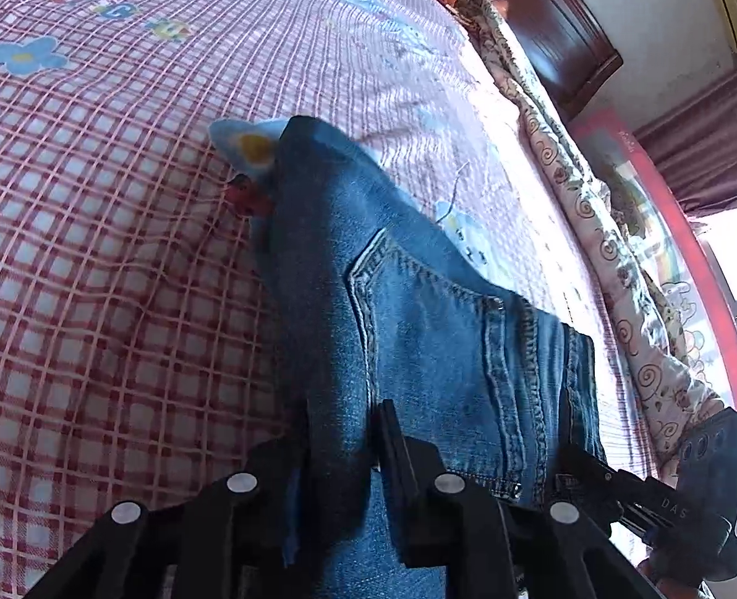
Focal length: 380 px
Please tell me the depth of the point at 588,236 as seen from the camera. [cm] 72.4 cm
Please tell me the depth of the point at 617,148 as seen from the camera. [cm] 146.1 cm
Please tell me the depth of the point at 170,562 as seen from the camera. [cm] 5.5 cm
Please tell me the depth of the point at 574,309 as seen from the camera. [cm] 49.6 cm
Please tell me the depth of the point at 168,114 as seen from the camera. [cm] 16.1 cm
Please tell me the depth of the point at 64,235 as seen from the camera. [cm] 10.5 cm
